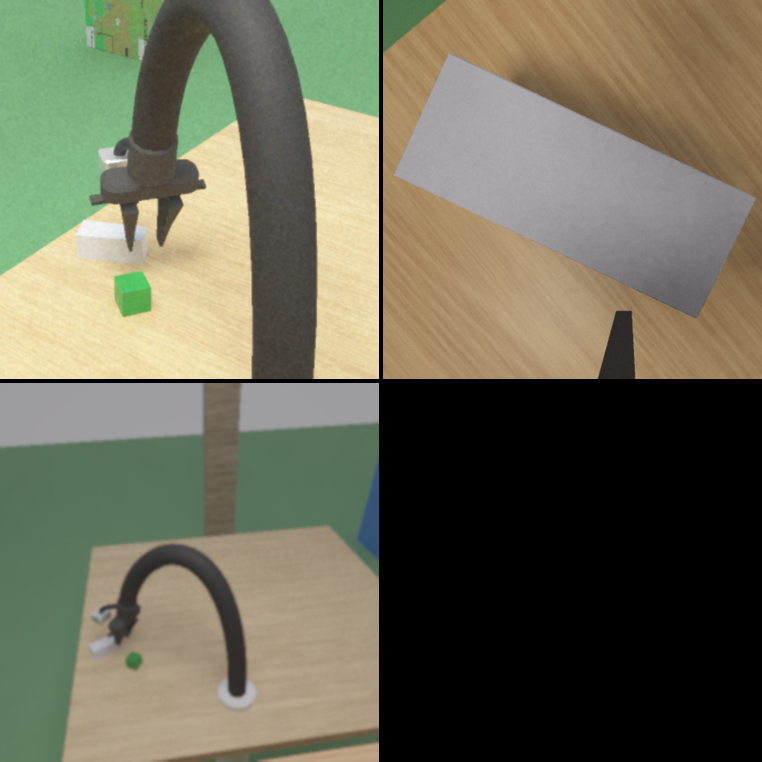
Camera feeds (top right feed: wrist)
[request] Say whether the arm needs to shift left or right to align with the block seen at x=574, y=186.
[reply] Easy: left.
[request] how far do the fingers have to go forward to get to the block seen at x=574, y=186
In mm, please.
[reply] Looks like 8 millimeters.
